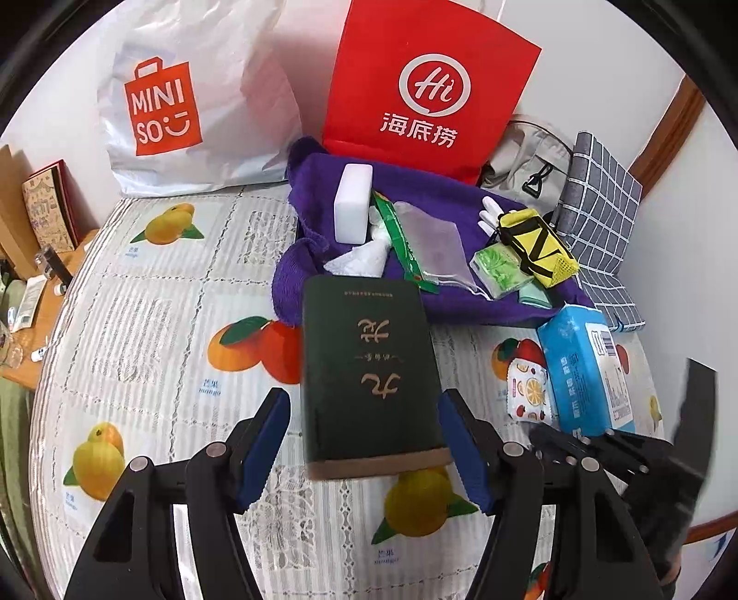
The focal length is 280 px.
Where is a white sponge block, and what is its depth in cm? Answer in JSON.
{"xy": [352, 210], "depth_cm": 23.6}
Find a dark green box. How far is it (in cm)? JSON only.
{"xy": [369, 374], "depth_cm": 14.8}
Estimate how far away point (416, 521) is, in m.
0.163
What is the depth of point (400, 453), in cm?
13.0
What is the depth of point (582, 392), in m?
0.205
